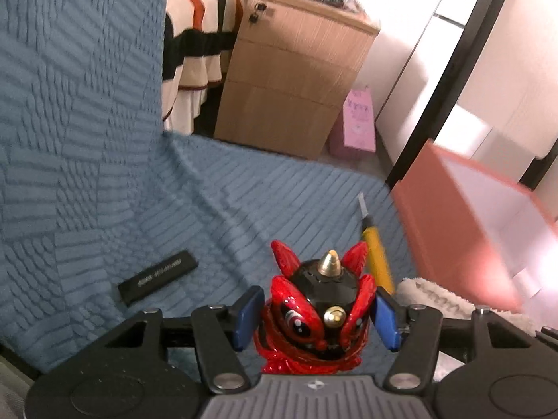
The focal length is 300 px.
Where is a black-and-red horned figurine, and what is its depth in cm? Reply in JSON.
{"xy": [314, 325], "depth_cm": 11.8}
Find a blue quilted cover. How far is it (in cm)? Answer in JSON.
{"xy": [102, 194], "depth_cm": 23.4}
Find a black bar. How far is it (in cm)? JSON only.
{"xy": [469, 39], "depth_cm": 32.6}
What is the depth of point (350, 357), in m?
0.127
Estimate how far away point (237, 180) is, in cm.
37.6
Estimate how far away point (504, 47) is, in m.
0.325
